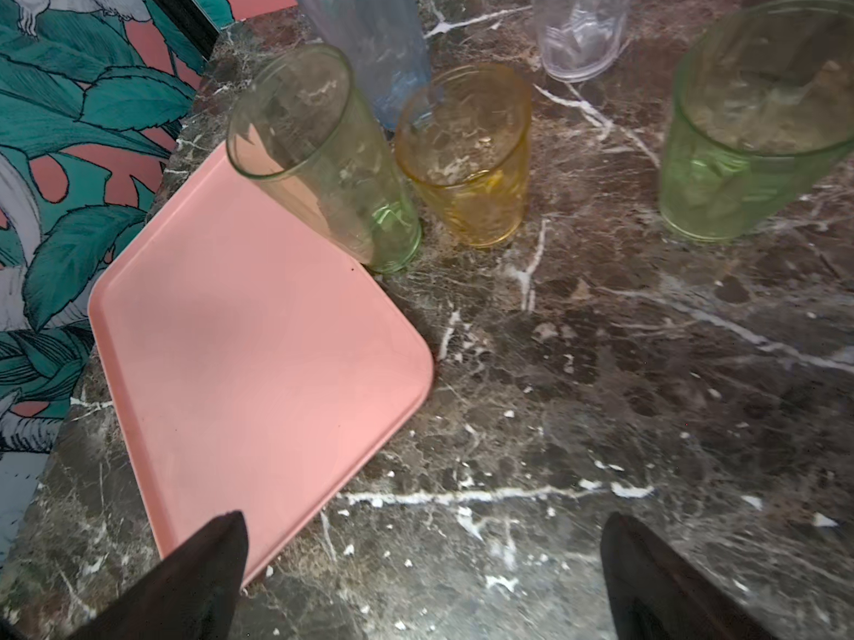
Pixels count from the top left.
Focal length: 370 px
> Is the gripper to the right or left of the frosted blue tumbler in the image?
Right.
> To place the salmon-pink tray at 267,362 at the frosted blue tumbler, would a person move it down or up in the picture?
Up.
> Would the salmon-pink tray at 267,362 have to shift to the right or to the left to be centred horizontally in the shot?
Right.
